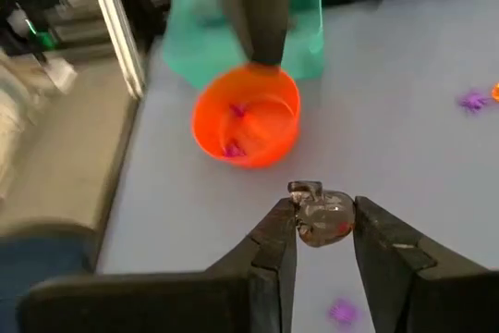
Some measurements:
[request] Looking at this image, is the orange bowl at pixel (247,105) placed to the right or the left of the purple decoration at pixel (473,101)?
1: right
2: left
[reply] 2: left
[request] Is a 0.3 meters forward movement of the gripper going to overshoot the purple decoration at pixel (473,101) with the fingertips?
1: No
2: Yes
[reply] 2: Yes
